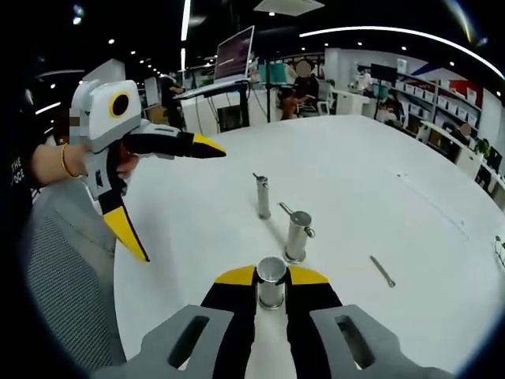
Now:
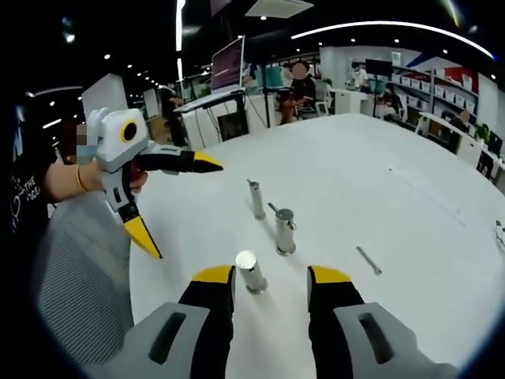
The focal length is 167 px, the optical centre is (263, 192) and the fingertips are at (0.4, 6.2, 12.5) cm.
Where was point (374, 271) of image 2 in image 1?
[387, 283]
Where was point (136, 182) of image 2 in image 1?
[125, 166]
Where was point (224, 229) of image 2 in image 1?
[223, 228]
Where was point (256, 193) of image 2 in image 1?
[264, 189]
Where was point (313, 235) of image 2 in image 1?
[325, 241]
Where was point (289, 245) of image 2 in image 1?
[299, 252]
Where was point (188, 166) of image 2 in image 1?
[186, 150]
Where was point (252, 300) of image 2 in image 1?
[265, 315]
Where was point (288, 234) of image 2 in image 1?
[301, 241]
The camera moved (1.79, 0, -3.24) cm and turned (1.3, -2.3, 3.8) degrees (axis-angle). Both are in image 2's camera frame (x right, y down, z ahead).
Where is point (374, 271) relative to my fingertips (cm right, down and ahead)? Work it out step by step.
In image 1: (387, 283)
Lens distortion: too large to triangulate
Depth ≈ 16.0 cm
Right of the camera ≈ 14.0 cm
Down from the camera ≈ 10.0 cm
From the fingertips = (right, down, depth) - fingertips = (14.0, 10.0, 16.0) - (0.4, 6.2, 12.5) = (13.6, 3.8, 3.5) cm
Would closing now pinch that exact spot? no
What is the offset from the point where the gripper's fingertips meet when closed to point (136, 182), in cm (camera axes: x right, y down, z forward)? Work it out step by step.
In image 1: (125, 166)
Lens distortion: too large to triangulate
Depth ≈ 20.3 cm
Right of the camera ≈ -19.4 cm
Down from the camera ≈ -1.6 cm
From the fingertips = (right, down, depth) - fingertips = (-19.4, -1.6, 20.3) - (0.4, 6.2, 12.5) = (-19.8, -7.8, 7.8) cm
Would closing now pinch that exact spot? no
